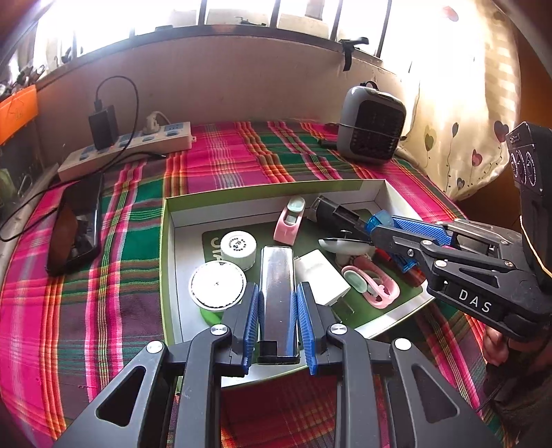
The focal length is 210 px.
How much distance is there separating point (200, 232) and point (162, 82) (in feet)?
1.11

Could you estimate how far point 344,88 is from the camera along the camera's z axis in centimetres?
40.3

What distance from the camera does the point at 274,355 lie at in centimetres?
9.3

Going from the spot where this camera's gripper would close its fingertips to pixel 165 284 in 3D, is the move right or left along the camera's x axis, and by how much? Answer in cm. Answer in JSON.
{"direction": "left", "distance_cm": 6.8}

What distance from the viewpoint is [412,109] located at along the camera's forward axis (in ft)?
1.37

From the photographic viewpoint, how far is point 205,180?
23.9 centimetres

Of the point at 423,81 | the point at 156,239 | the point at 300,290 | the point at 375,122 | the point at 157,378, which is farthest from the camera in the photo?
the point at 423,81

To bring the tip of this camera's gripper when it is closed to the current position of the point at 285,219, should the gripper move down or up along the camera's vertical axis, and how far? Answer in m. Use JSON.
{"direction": "up", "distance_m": 0.047}

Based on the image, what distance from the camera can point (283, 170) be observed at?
281 mm

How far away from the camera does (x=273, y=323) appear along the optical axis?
105 mm

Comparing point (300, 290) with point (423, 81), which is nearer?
point (300, 290)

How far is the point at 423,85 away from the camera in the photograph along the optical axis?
13.81 inches

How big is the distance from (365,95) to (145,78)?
394mm

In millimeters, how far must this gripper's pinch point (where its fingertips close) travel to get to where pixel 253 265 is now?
40

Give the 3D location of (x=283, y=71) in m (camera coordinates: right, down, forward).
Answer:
(0.016, -0.337, 0.345)

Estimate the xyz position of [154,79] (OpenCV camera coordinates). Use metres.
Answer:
(-0.229, -0.293, 0.272)

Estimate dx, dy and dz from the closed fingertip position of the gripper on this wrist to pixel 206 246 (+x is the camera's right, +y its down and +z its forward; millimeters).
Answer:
(-59, -24, 44)

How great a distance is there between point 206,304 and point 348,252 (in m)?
0.11

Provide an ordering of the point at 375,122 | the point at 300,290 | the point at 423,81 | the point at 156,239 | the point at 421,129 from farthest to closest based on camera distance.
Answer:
the point at 421,129, the point at 423,81, the point at 375,122, the point at 156,239, the point at 300,290

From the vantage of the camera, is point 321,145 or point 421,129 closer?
point 321,145

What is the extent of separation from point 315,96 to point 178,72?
0.30 meters

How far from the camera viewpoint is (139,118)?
31.1cm

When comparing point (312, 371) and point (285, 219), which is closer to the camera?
point (312, 371)

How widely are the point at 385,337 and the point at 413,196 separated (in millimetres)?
256

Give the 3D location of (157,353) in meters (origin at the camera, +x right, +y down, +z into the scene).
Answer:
(-0.043, 0.044, 0.060)

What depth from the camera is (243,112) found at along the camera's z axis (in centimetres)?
39.2

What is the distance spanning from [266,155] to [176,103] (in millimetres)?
232
